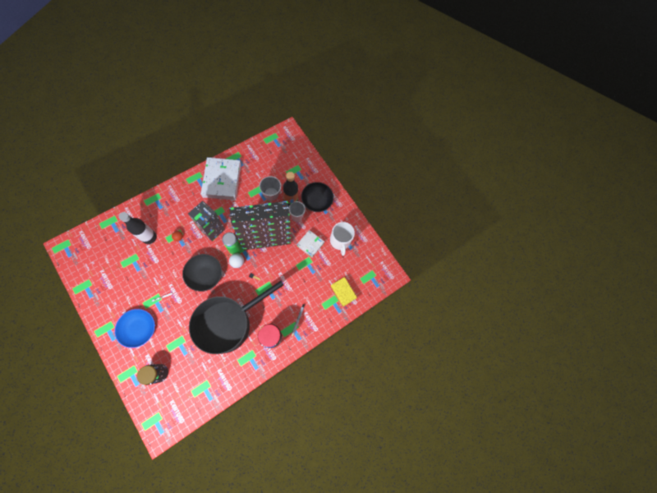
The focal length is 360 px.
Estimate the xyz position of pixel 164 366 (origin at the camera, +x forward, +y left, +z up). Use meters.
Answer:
(1.309, 0.589, -0.430)

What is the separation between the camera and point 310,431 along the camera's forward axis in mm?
2097

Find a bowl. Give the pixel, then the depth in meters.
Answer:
(317, 196), 1.570 meters

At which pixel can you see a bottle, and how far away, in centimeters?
(290, 189), 139.8 centimeters

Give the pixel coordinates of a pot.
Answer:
(222,323)

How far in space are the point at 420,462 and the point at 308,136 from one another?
7.296ft

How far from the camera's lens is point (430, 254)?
8.124 feet

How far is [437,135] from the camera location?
2.755 metres

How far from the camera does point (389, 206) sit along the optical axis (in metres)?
2.550

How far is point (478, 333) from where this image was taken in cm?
235.0

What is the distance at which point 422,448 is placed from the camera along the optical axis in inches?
83.68

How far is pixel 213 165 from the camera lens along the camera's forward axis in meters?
1.533

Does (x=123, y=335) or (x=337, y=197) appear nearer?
(x=123, y=335)

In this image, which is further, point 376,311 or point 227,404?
point 376,311

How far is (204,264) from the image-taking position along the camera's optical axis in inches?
56.68

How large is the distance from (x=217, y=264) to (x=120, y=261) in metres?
0.376

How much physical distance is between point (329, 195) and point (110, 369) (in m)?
1.057

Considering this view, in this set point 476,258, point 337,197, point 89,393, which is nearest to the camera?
point 337,197

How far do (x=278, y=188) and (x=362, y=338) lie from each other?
118.5 cm

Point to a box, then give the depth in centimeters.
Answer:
(310, 243), 148.3 centimeters

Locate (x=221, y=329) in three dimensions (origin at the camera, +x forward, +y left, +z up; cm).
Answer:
(137.8, 40.6, -31.3)
